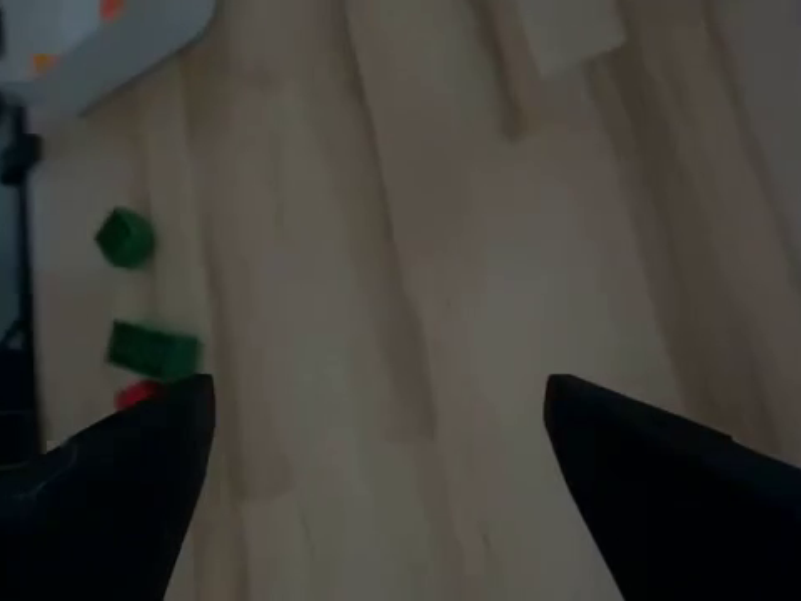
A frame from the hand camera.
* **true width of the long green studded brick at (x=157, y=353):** 3.0cm
